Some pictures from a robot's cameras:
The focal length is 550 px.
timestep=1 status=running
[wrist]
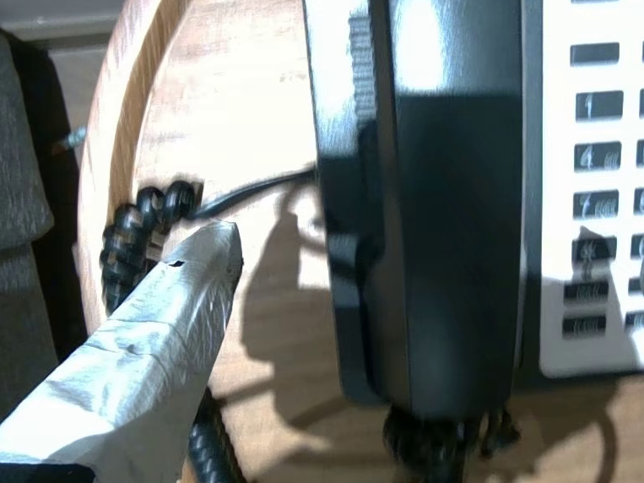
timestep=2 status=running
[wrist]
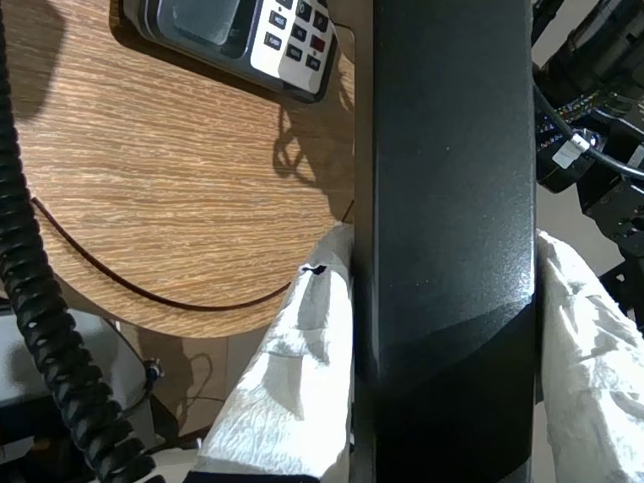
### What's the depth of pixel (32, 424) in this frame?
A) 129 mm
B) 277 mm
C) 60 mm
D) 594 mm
D

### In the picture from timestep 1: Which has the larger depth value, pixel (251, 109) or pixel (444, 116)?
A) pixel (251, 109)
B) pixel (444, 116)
A

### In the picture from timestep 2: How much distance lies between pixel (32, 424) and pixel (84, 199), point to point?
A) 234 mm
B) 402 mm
B

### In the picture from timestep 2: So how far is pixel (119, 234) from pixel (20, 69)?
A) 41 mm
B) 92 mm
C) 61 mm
B

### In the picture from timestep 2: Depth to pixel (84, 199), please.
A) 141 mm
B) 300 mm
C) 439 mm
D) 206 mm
B

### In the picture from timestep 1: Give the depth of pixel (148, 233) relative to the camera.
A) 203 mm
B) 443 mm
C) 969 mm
A

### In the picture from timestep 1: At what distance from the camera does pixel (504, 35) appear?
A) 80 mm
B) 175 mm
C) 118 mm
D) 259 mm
C

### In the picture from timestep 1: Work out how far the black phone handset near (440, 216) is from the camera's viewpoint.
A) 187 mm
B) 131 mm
B

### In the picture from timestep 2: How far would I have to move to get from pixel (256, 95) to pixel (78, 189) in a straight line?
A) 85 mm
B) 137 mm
B

